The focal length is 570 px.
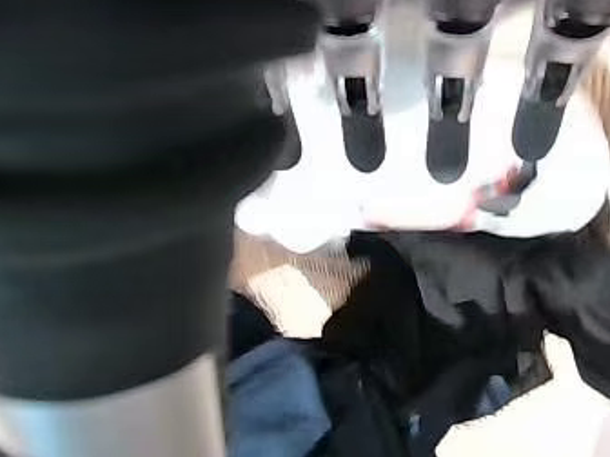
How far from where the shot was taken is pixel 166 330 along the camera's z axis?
0.076 meters

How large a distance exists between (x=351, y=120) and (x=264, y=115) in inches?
4.21

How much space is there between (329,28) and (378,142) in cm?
5.0

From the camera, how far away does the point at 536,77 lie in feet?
0.490

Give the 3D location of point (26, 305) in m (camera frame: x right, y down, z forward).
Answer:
(-0.031, 0.009, 0.069)

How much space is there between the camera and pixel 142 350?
0.248 feet

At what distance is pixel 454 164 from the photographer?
18.5 cm

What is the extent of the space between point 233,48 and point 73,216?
2.3 centimetres

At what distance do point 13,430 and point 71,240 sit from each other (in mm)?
36

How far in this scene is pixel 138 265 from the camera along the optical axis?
69 mm

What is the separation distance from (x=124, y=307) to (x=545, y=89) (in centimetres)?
12.8

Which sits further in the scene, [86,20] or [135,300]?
[135,300]

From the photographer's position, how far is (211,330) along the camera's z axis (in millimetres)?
81

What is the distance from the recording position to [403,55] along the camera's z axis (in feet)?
0.746

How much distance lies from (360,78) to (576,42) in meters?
0.052

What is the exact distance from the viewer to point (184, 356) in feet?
0.261

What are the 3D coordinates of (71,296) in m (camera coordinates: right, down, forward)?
(-0.026, 0.008, 0.069)

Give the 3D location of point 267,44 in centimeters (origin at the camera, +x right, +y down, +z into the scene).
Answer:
(-0.3, -1.8, 6.1)

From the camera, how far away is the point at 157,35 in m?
0.054
